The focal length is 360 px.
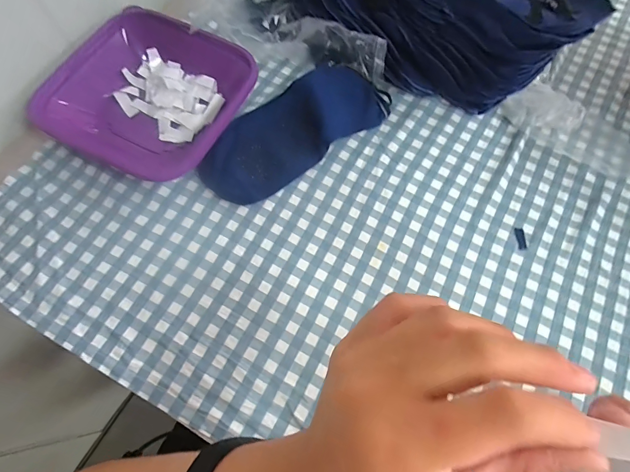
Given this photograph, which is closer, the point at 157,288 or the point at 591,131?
the point at 157,288

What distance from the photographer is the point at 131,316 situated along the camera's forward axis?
1.068 ft

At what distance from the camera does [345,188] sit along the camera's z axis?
381mm

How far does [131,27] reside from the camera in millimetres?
410

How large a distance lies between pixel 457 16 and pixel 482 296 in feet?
0.92

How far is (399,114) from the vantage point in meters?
0.41

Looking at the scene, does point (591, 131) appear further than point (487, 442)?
Yes

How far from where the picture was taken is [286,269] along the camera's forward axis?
0.35 metres

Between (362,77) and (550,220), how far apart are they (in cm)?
25.1

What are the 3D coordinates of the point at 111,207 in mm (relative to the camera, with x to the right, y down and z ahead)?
(-205, -28, 364)

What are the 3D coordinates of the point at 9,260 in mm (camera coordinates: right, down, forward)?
(-289, 24, 342)

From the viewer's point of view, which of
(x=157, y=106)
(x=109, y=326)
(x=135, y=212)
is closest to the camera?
(x=109, y=326)

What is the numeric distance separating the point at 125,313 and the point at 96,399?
0.61m

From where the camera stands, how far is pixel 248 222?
0.36 meters

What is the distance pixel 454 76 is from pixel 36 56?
0.46m

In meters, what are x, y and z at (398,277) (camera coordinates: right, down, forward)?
(0.080, 0.040, 0.347)

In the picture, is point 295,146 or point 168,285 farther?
point 295,146

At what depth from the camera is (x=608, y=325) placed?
33.4 centimetres

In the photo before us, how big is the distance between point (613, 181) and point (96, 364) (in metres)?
0.54

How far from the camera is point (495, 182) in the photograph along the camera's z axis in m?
0.39

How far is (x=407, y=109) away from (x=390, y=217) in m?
0.14

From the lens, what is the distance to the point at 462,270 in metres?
0.35

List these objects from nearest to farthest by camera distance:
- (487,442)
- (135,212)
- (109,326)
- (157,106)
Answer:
(487,442)
(109,326)
(135,212)
(157,106)
